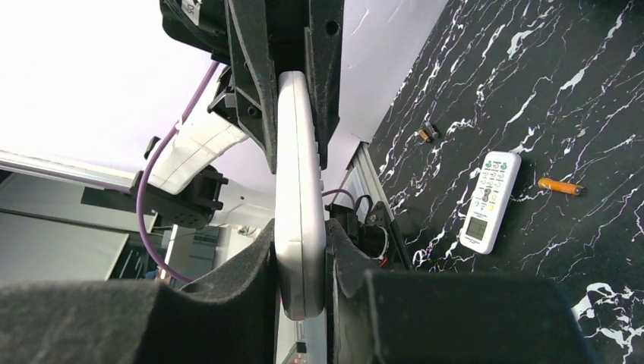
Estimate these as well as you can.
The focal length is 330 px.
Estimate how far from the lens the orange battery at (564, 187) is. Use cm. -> Around 34.5 centimetres.
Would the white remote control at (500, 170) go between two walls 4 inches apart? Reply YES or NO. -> YES.
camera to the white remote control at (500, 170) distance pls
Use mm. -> Around 414 millimetres.
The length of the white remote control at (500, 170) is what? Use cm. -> Around 13.0 centimetres.
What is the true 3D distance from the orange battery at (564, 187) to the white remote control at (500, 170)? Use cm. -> Around 7.9 centimetres.
